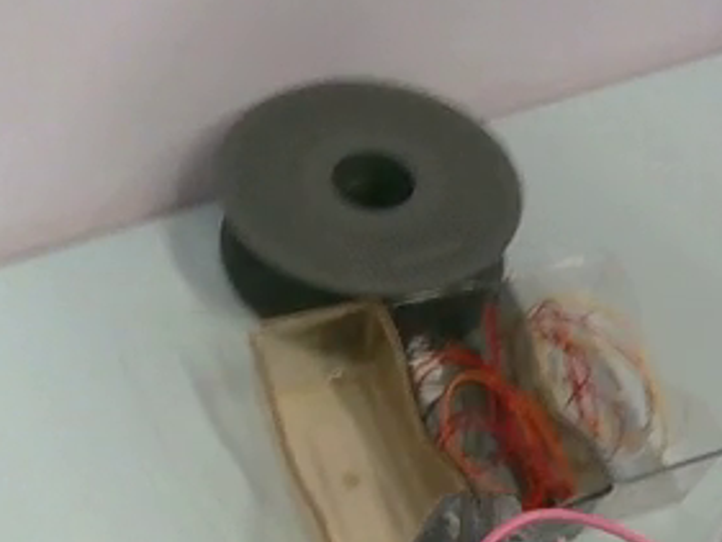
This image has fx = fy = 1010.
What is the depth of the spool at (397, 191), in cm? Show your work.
Real size ≈ 19.6 cm
Endpoints: (223, 204), (520, 183)
Apparent size = √((520 − 223)² + (204 − 183)²) = 298 px
Depth = focal length × real size / apparent size = 1010 × 19.6 / 298 = 66.4 cm
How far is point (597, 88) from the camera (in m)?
0.865
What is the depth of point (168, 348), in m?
0.633
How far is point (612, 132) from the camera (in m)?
0.833
